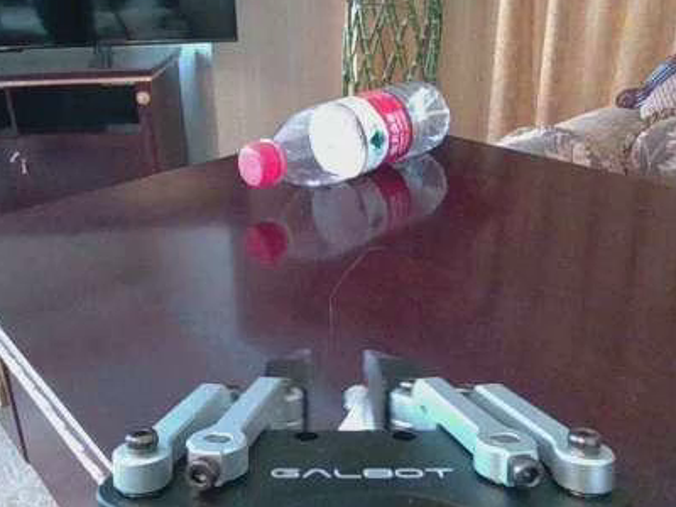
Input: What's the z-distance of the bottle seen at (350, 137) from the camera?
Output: 50.6 cm.
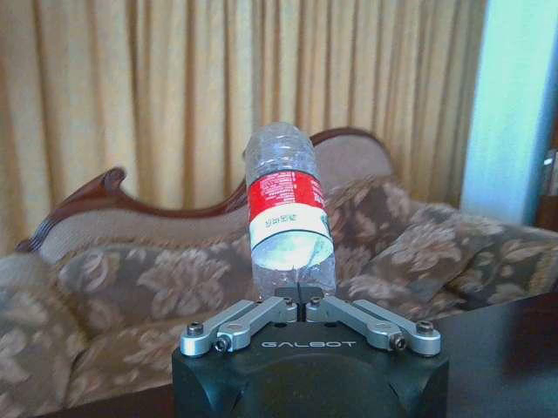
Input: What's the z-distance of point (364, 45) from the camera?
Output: 223.9 cm.
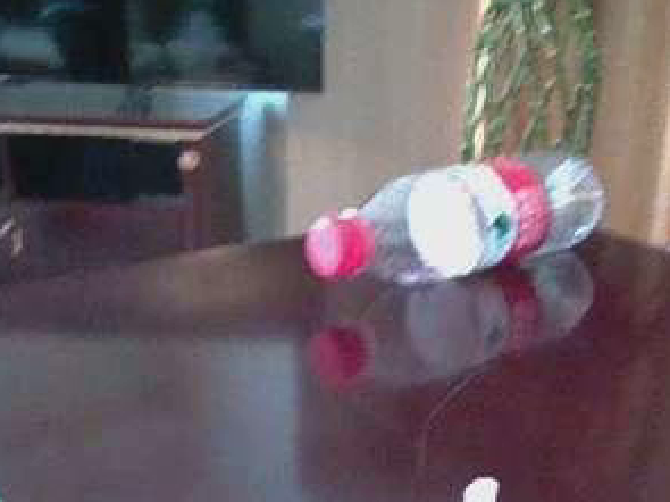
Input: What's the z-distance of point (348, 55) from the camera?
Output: 270.7 cm.
